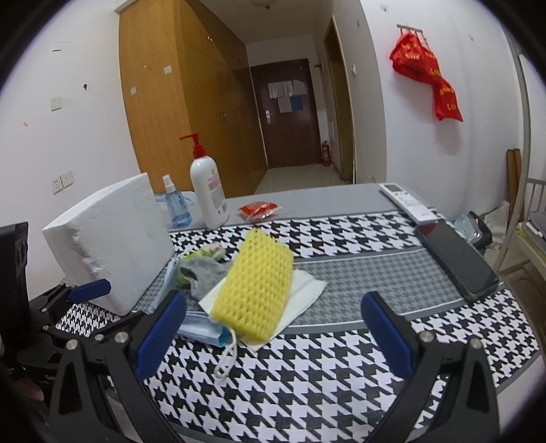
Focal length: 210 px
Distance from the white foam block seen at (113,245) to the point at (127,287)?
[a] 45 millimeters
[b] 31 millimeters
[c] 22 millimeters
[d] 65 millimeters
d
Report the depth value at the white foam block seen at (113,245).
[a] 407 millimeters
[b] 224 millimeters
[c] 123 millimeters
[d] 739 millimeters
b
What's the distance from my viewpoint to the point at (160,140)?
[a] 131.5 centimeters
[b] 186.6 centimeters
a
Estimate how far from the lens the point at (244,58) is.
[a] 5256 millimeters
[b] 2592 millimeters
b
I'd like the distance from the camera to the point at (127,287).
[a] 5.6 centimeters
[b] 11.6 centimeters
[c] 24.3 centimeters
c
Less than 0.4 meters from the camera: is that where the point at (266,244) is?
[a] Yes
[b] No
a
